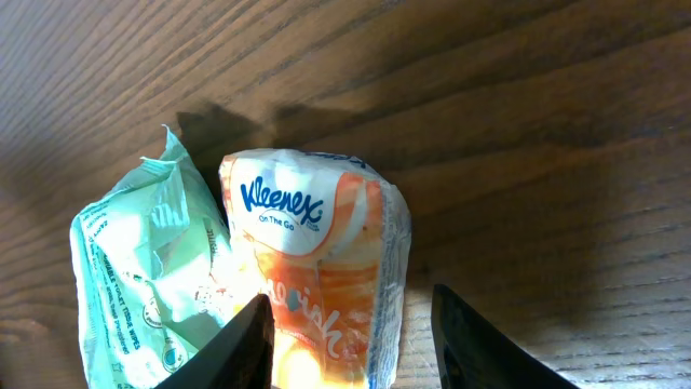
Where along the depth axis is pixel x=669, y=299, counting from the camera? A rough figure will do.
approx. 3 inches

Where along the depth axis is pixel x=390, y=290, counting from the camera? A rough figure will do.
approx. 4 inches

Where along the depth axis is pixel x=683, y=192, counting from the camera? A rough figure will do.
approx. 3 inches

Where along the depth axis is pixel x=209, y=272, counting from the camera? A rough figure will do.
approx. 5 inches

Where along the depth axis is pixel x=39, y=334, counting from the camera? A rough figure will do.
approx. 10 inches

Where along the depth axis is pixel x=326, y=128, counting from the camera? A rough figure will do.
approx. 5 inches

